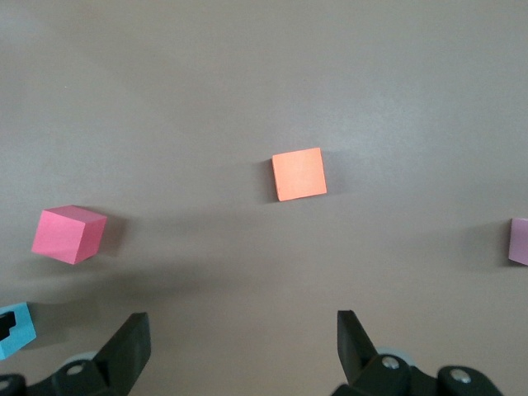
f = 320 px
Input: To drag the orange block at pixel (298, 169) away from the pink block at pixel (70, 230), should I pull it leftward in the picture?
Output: no
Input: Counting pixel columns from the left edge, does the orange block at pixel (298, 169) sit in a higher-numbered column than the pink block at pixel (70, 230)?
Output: yes
